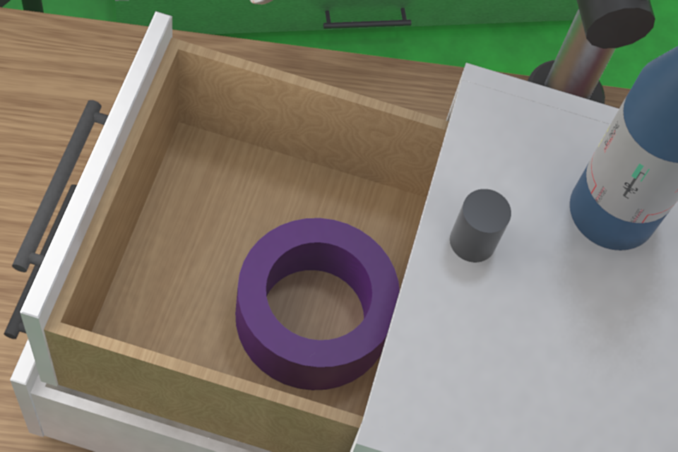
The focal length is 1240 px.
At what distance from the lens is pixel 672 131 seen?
69.0 cm

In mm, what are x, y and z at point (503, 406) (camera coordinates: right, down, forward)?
(101, 110, 756)

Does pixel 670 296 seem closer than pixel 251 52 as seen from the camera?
Yes

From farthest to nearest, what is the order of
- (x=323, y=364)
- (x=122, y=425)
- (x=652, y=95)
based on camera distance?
(x=122, y=425) → (x=323, y=364) → (x=652, y=95)

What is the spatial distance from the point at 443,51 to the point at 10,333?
141.7 centimetres

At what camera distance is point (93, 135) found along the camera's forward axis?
3.805 feet

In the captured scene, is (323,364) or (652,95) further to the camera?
(323,364)

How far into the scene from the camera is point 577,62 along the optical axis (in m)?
1.122

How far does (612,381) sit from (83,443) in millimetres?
444

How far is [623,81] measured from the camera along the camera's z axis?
2.267 m

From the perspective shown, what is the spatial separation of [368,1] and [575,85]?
41.81 inches

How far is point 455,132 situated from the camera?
843mm

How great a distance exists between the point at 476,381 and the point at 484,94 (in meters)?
0.211

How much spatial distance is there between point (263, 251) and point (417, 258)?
0.140 m

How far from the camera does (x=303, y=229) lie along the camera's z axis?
901 mm

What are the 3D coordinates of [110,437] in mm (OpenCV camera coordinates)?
(-177, 164, 958)

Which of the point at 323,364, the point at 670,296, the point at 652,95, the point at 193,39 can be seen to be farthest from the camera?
the point at 193,39

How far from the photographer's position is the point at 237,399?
80.0cm

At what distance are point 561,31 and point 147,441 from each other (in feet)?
5.134

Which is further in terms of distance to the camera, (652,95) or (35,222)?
(35,222)

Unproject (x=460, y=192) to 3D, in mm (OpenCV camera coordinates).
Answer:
(80, -22, 822)

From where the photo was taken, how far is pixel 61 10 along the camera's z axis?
2.204 m

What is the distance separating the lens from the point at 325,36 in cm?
224.0
